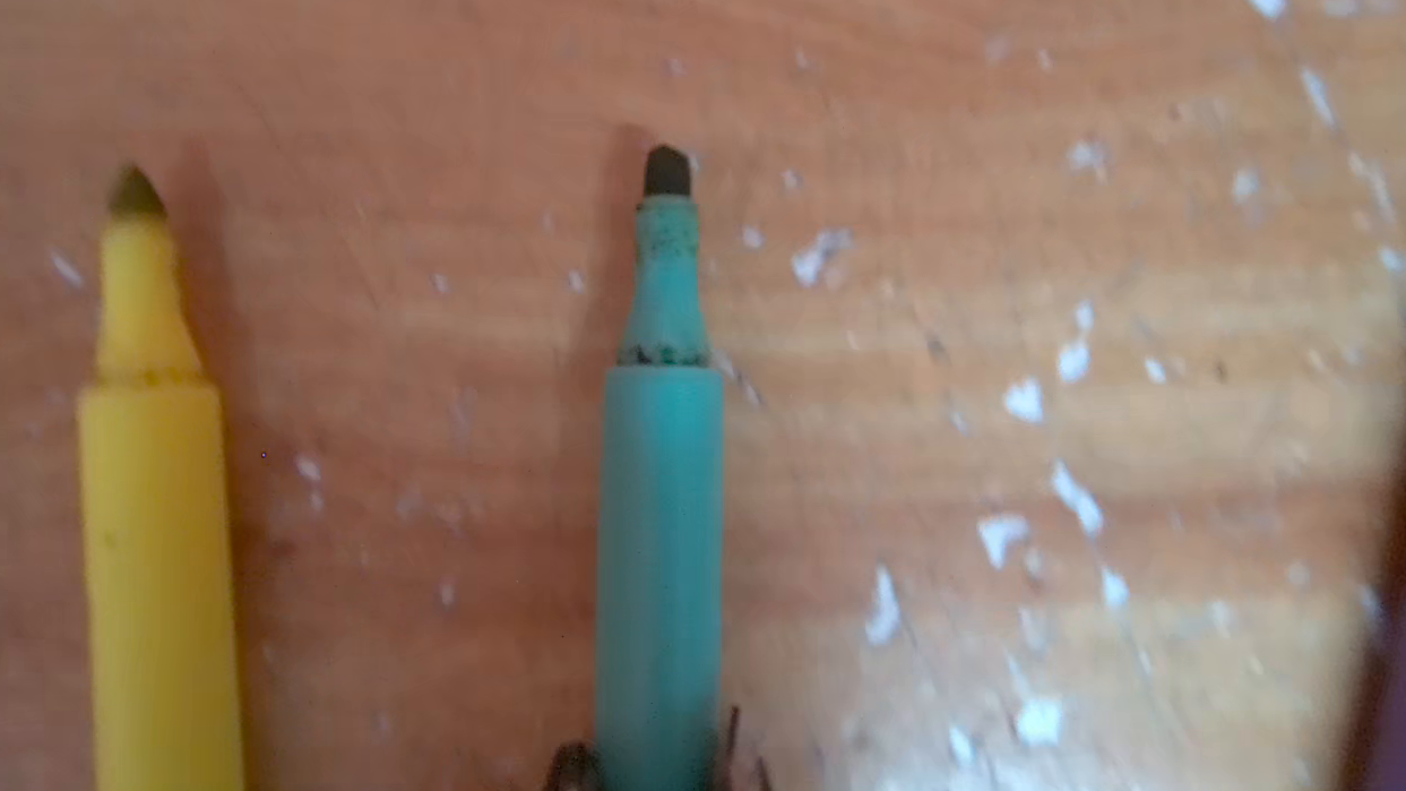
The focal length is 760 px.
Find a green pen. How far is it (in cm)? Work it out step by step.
Location: (657, 633)
Edge pixels: (597, 599), (720, 601)
Span in the image = sqrt((720 - 597)**2 + (601 - 599)**2) = 123 px
Actual span ~ 1.4 cm
Distance from the camera = focal length * actual span / span in the image = 760 * 1.4 / 123 = 8.7 cm
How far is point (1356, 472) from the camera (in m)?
0.101
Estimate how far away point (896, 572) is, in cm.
10.0
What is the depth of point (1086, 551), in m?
0.100
